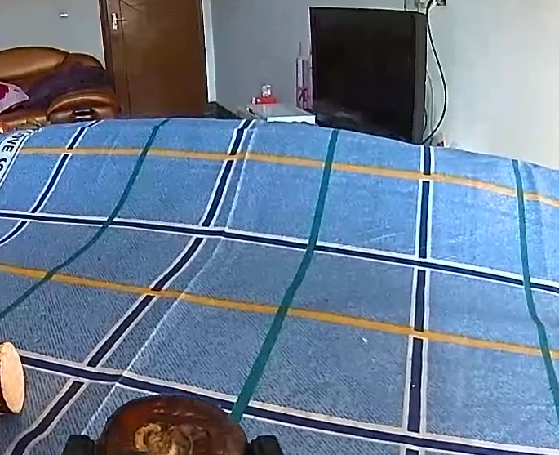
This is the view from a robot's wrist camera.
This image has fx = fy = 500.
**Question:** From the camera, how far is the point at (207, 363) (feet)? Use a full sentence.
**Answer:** Seen from the camera, the point at (207, 363) lies at a depth of 0.8 ft.

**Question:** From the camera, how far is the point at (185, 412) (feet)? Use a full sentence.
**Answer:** Seen from the camera, the point at (185, 412) lies at a depth of 0.3 ft.

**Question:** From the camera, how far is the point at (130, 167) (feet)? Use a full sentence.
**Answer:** Seen from the camera, the point at (130, 167) lies at a depth of 1.3 ft.

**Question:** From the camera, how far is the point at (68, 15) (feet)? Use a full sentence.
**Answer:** Seen from the camera, the point at (68, 15) lies at a depth of 12.2 ft.

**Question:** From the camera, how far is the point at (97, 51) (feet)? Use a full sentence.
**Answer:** Seen from the camera, the point at (97, 51) lies at a depth of 12.9 ft.

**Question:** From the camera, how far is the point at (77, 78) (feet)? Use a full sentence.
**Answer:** Seen from the camera, the point at (77, 78) lies at a depth of 10.8 ft.

